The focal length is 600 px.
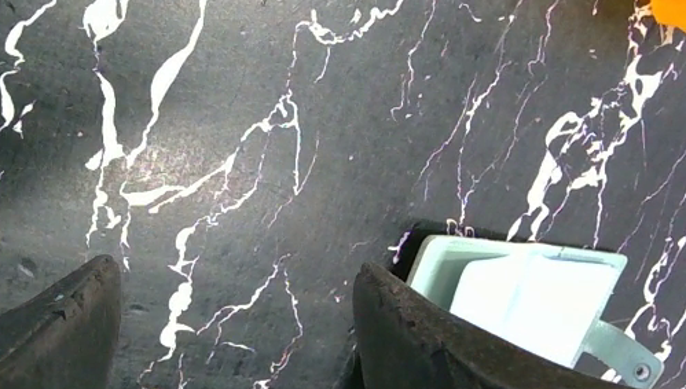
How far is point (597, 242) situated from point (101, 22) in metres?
0.285

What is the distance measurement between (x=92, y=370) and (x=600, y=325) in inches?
13.02

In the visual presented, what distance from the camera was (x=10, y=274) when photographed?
185mm

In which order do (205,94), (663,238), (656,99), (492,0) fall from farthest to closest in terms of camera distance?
(663,238)
(656,99)
(492,0)
(205,94)

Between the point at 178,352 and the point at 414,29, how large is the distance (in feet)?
0.515

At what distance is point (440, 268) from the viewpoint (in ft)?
0.911

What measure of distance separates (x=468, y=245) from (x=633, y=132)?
0.115m

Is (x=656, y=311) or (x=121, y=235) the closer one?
(x=121, y=235)

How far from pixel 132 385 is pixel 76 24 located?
141 millimetres

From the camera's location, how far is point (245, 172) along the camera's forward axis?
21.8cm

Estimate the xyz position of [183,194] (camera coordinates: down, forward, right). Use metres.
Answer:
(0.000, 0.208, -0.058)

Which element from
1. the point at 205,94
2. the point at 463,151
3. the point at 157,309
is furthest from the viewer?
the point at 463,151

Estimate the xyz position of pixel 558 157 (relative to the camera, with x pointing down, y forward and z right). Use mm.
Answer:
(-18, 305, 101)

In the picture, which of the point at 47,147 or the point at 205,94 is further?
the point at 205,94

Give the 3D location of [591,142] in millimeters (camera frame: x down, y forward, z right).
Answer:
(-26, 314, 119)

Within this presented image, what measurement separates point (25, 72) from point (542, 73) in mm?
214

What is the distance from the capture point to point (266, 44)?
0.670 feet

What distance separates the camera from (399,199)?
26.2cm

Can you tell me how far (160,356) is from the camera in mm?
228

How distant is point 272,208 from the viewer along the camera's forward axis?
0.230 meters

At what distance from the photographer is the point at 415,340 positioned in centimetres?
9.8

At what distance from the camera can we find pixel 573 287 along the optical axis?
1.118ft

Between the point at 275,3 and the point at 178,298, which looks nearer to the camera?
the point at 275,3
